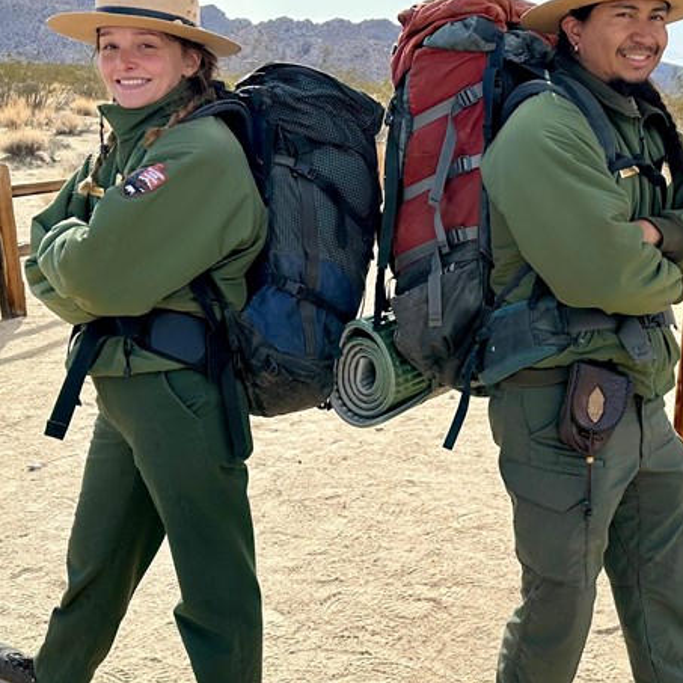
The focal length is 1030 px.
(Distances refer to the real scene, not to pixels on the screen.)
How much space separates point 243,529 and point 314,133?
1049mm

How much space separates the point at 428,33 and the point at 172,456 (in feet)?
4.02

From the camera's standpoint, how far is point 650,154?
8.56 ft

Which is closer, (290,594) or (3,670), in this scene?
(3,670)

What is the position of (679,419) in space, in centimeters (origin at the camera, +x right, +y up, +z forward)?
(126, -29, 381)

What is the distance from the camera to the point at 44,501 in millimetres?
5032

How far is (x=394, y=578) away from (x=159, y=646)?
3.25 ft

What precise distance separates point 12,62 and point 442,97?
144ft

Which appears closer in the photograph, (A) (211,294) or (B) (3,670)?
(A) (211,294)

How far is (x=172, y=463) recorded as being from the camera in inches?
104

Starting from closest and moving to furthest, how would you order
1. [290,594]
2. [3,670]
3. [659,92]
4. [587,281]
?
[587,281]
[659,92]
[3,670]
[290,594]

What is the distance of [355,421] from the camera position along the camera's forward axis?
267cm

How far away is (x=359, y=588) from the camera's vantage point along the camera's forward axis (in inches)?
159

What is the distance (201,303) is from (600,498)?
109 centimetres

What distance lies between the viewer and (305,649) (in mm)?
3629

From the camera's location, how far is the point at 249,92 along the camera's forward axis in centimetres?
269

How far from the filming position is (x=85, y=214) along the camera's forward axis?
282 centimetres

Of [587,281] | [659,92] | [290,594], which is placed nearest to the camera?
[587,281]

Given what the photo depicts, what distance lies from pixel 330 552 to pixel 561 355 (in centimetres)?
221

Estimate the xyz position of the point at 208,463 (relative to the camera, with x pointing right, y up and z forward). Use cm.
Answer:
(-34, -31, 264)

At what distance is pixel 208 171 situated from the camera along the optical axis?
2.41 m

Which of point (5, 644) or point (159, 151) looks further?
point (5, 644)

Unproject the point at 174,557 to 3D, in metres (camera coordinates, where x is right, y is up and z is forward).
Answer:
(-0.44, -0.57, 2.71)
